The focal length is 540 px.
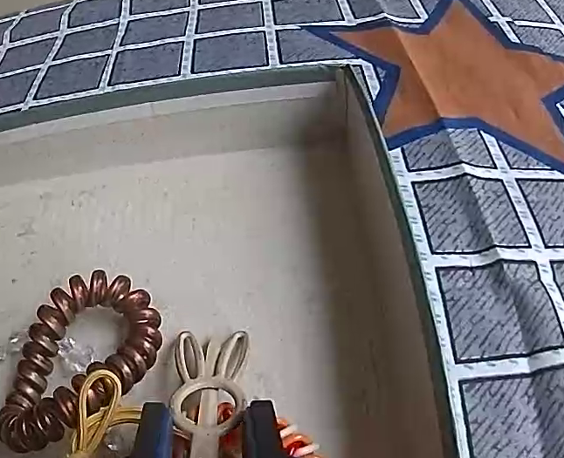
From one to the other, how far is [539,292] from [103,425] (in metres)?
0.14

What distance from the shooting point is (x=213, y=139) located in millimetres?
203

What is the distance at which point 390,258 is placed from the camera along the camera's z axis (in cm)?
14.7

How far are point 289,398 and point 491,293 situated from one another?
0.07 meters

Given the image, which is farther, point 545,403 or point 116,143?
point 116,143

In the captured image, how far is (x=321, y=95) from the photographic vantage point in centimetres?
19.1

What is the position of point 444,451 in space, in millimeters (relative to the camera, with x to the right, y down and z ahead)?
(35, 45, 102)

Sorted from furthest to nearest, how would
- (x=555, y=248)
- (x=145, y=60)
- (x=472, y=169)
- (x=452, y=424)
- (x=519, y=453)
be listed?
(x=145, y=60), (x=472, y=169), (x=555, y=248), (x=519, y=453), (x=452, y=424)

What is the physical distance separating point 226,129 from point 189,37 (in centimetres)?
10.5

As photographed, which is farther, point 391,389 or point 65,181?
point 65,181

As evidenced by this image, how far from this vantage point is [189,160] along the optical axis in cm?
20.7

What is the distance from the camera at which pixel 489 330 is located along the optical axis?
0.15 m

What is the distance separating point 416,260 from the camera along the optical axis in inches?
5.13

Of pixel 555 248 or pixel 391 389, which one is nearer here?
pixel 391 389

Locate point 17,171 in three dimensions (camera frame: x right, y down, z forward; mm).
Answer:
(-109, -26, 204)

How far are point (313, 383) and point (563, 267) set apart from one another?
0.10 metres

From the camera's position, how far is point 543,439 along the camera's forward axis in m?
0.13

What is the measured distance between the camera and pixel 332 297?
6.42 inches

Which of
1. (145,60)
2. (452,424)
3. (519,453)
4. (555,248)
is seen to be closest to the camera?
(452,424)

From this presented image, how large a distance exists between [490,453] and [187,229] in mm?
122

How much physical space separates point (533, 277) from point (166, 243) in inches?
4.91

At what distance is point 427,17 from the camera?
0.27 m

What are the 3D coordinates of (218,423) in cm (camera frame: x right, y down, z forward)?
(-1.4, 4.6, 12.1)
